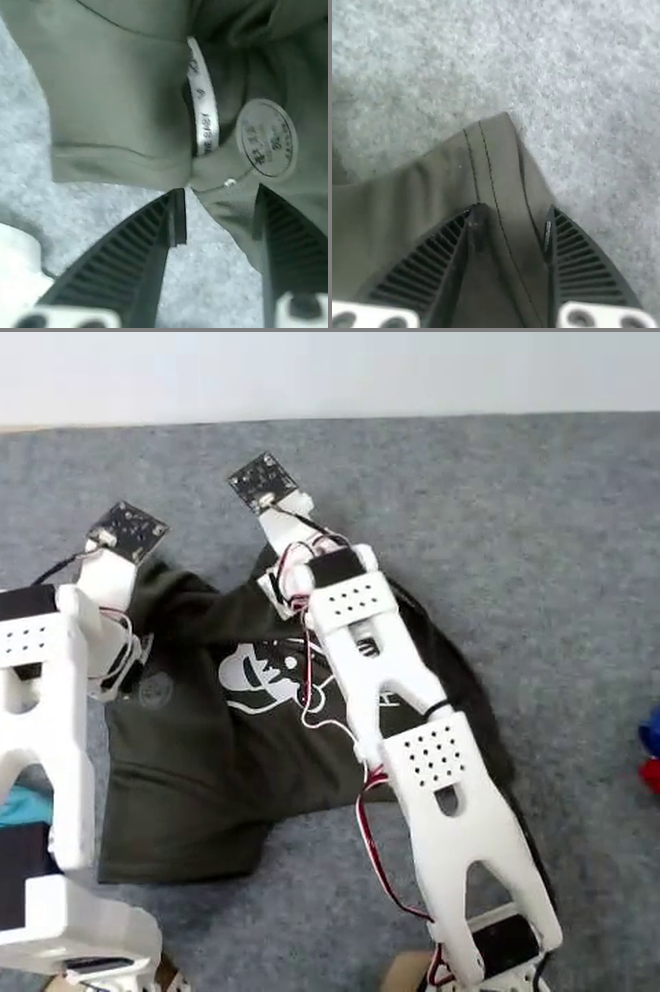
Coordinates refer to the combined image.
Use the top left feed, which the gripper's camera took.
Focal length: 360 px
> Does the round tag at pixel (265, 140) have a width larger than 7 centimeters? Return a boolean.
False
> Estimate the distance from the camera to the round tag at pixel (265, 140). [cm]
17.0 centimeters.
